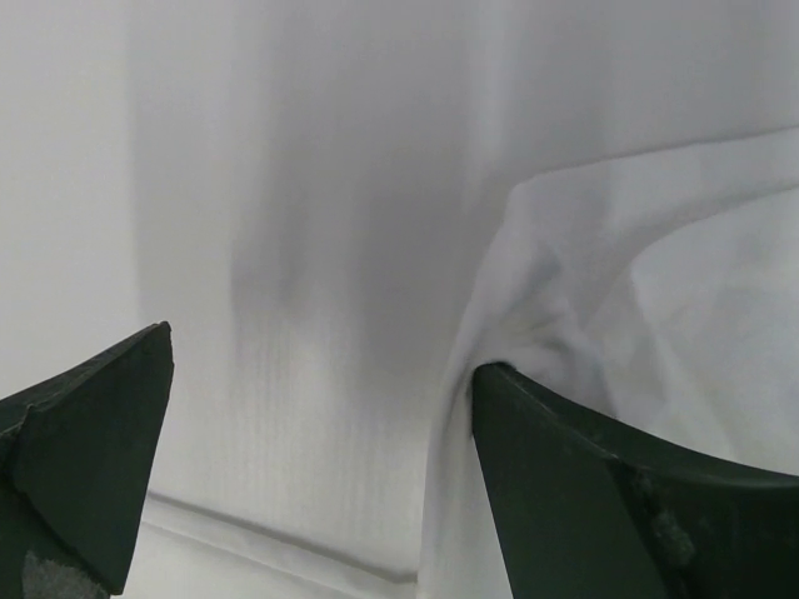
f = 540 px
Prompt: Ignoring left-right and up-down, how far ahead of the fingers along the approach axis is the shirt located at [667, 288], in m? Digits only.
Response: 0.011

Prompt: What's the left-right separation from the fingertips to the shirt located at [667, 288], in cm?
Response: right: 9.4

